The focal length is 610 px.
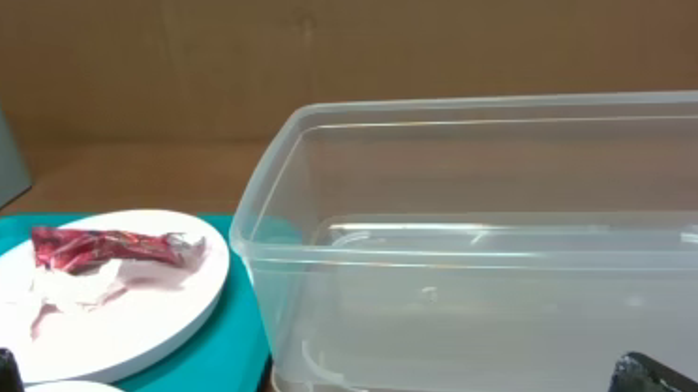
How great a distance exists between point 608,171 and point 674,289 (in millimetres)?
187

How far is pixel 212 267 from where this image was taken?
41.9 cm

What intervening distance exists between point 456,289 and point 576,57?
372 mm

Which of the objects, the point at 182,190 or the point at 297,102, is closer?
the point at 182,190

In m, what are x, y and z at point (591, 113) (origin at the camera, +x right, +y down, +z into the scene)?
(0.164, -0.056, 0.419)

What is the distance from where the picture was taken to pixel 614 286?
0.880 feet

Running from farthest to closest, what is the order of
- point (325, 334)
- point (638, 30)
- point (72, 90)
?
point (72, 90) > point (638, 30) > point (325, 334)

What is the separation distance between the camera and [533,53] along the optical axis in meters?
0.572

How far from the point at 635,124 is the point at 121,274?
1.193 ft

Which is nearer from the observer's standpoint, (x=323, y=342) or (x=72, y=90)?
(x=323, y=342)

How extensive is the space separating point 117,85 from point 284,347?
0.447 metres

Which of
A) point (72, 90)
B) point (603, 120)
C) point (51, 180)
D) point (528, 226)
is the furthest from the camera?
point (72, 90)

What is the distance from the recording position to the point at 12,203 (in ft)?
1.903

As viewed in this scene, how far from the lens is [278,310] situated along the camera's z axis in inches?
12.10

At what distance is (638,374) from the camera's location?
9.1 cm

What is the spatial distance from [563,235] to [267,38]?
33.7cm

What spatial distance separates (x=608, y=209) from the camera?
1.498 feet

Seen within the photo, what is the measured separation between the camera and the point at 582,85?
0.582m

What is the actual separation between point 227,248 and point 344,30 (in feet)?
0.869

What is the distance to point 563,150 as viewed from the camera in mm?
435

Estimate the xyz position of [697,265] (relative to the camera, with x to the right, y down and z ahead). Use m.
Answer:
(0.142, 0.028, 0.259)

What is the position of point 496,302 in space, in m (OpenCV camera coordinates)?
(0.066, 0.048, 0.283)

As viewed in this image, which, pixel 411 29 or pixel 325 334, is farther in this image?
pixel 411 29
